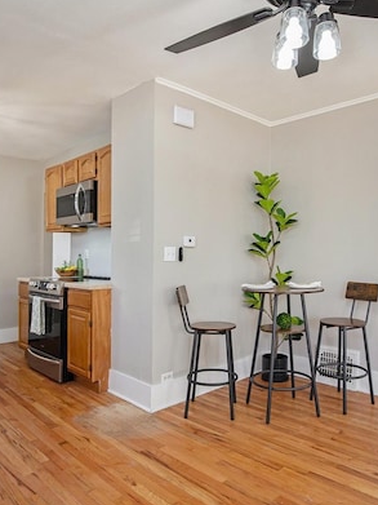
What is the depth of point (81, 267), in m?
4.500
